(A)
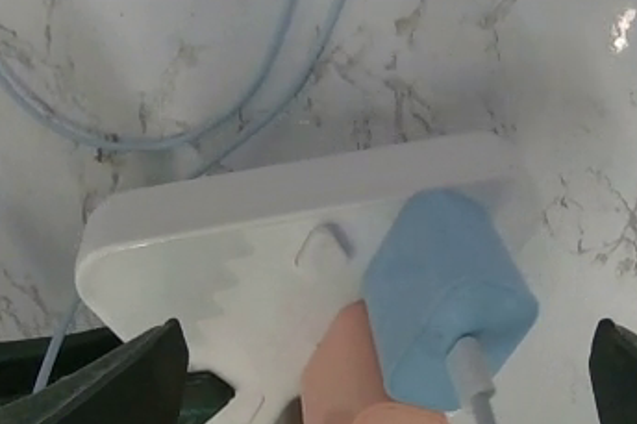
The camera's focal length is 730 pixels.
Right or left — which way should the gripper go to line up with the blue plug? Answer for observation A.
Right
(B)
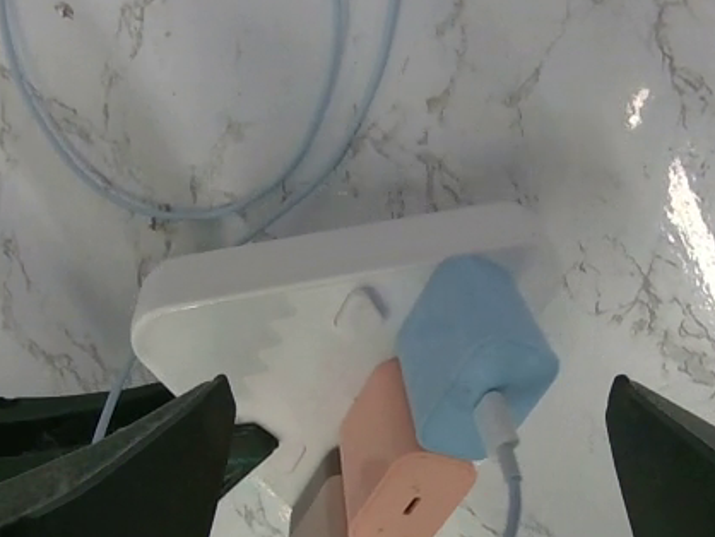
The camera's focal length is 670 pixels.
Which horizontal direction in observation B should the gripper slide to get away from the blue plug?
Left
